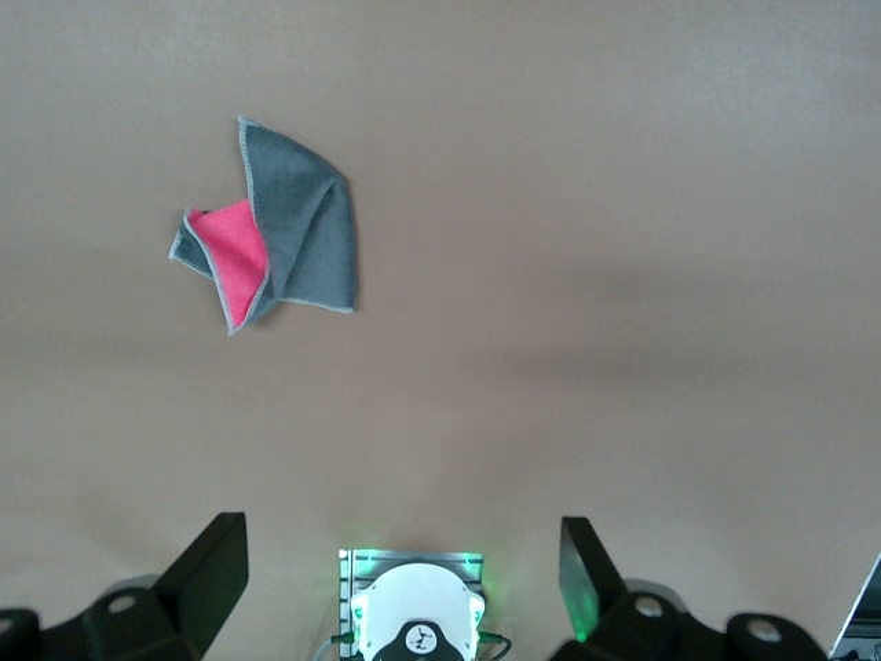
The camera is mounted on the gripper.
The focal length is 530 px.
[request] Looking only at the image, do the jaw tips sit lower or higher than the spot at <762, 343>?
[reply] lower
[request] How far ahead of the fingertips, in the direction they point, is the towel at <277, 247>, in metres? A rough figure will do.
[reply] 0.40
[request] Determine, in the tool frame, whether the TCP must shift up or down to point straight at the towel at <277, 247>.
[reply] up
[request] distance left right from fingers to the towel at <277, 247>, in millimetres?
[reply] left by 157
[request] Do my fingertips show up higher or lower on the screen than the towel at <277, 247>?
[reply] lower
